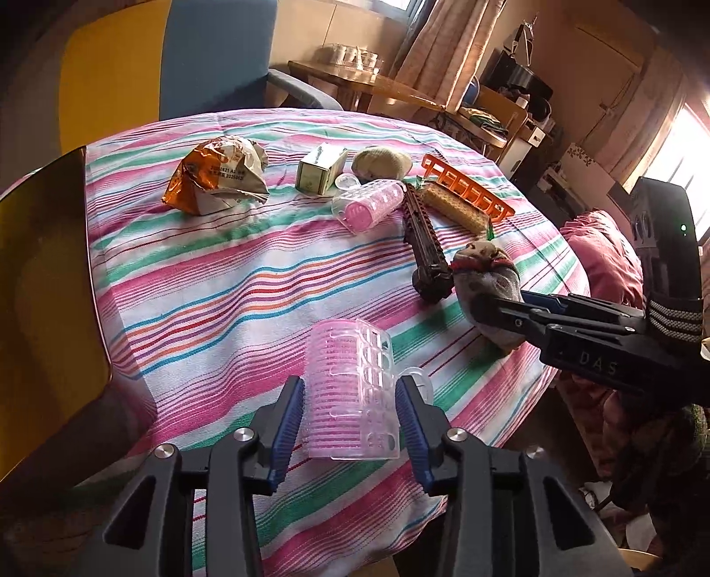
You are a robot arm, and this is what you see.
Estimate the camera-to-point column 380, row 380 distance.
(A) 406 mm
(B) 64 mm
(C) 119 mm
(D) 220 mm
C
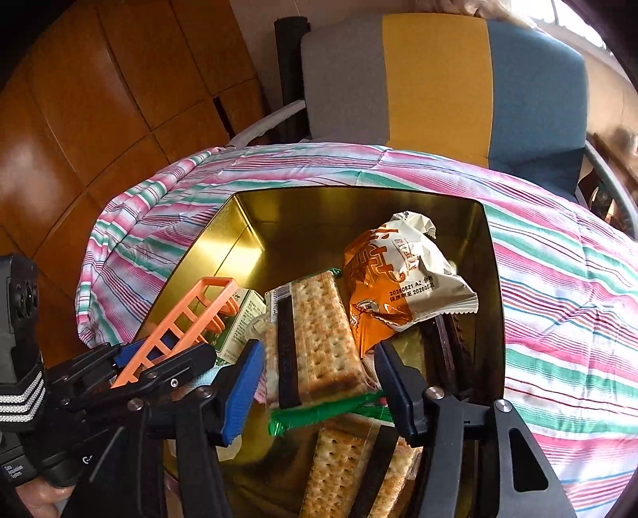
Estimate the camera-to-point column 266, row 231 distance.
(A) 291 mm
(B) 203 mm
A
